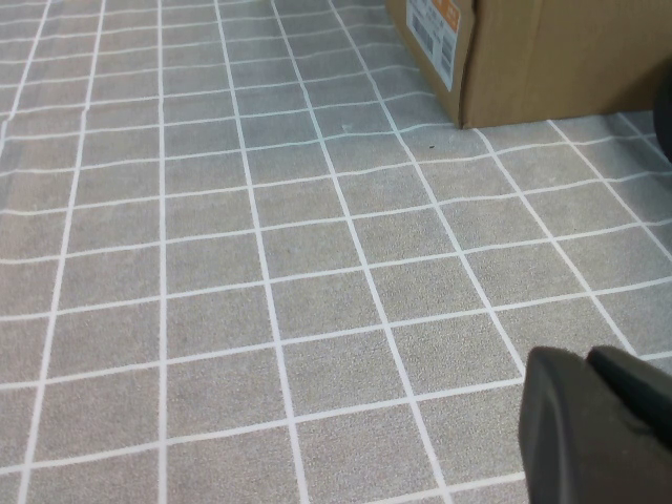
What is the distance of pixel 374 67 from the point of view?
1.575ft

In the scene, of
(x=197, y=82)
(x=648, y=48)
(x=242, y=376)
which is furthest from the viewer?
(x=197, y=82)

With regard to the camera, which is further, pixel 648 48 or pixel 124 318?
pixel 648 48

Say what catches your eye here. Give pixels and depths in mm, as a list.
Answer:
- shoe box (525, 53): 370 mm

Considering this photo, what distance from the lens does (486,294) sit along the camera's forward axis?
11.92 inches

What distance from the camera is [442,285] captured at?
0.308m

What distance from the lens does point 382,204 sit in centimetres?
35.7

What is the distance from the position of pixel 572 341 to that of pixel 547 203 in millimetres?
100

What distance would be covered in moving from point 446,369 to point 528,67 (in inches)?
8.03

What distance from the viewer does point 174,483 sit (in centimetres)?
23.7

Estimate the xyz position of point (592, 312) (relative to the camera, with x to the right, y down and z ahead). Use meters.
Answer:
(0.118, 0.021, 0.292)

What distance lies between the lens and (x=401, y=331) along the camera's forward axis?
28.8cm

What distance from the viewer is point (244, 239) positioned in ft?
1.109

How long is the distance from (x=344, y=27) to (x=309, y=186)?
22.3 cm

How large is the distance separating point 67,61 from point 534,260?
1.287 ft

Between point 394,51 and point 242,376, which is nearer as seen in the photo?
point 242,376

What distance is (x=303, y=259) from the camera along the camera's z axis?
325 millimetres

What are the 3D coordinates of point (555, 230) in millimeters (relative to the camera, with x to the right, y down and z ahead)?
(117, -19, 335)
